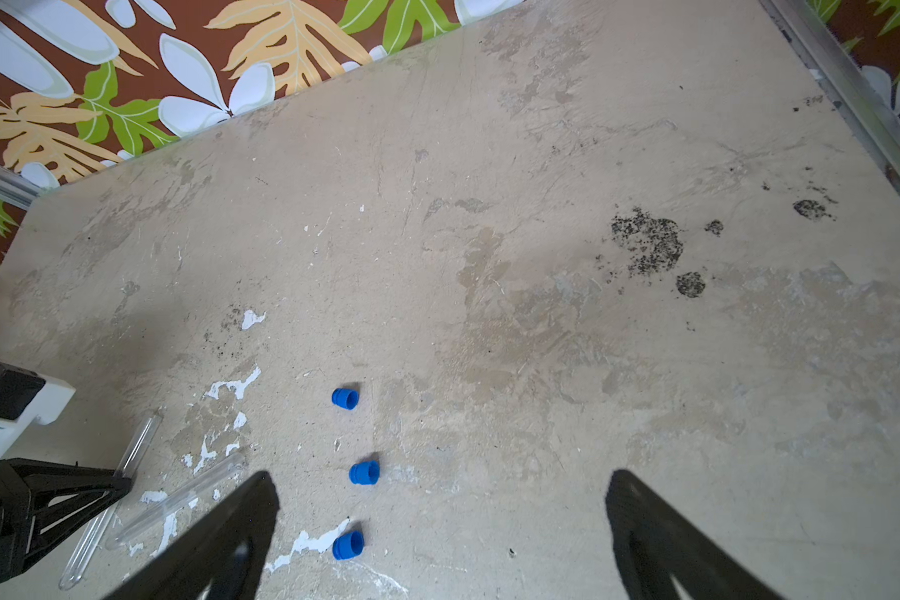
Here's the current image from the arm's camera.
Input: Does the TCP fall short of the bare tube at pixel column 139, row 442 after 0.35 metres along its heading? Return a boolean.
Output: False
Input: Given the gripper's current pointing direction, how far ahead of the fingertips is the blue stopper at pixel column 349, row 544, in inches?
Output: Around 3.1 inches.
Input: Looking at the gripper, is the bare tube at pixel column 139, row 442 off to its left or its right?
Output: Left.
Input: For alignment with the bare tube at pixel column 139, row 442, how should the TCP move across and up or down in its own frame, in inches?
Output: Left: 12.4 inches and down: 7.6 inches.
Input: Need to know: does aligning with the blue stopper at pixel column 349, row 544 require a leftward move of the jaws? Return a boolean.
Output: True
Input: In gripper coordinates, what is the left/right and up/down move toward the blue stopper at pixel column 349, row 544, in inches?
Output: Left: 2.6 inches and down: 6.6 inches.
